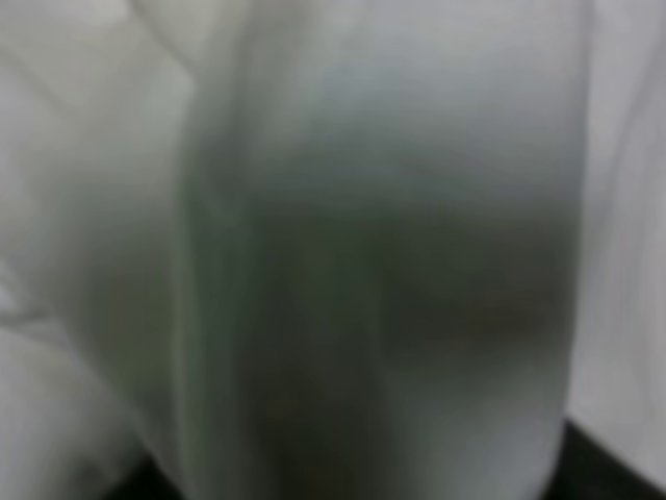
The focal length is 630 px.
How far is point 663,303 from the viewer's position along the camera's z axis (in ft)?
0.605

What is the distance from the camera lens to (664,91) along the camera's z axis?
0.576 ft
